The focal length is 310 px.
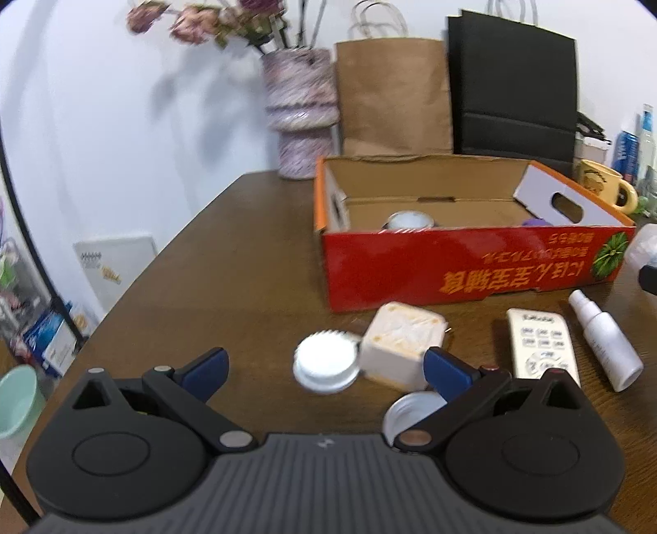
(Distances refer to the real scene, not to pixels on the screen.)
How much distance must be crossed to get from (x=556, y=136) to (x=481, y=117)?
6.67 inches

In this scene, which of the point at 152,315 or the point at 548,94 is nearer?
the point at 152,315

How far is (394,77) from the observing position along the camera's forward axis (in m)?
0.46

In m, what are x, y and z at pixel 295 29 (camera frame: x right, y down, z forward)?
(-0.064, -0.491, 0.468)

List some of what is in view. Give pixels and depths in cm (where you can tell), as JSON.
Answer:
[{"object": "white jar lid", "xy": [327, 364], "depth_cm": 17.9}, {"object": "red cardboard box", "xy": [472, 271], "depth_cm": 21.7}, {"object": "white spray bottle", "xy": [606, 345]}, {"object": "tape roll", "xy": [409, 220], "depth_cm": 30.8}, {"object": "cream cube", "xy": [400, 345], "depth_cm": 16.2}, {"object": "remote", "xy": [540, 347], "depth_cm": 16.0}]

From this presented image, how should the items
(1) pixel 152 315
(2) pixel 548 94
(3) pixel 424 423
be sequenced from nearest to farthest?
1. (3) pixel 424 423
2. (1) pixel 152 315
3. (2) pixel 548 94

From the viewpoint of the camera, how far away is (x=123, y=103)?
0.57m

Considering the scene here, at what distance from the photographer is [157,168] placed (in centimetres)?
67.5

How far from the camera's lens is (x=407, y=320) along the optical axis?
178 millimetres

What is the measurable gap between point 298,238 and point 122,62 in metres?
0.71

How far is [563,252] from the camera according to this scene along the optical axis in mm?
207

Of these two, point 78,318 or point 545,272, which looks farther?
point 78,318

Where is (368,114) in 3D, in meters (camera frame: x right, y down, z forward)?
(0.077, -0.298, 0.513)

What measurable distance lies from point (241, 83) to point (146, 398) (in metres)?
0.66

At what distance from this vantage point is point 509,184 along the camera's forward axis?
40.3 centimetres

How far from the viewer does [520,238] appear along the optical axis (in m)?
0.20

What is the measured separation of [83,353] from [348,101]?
1.873 ft

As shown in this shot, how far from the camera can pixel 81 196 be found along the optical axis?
0.74m
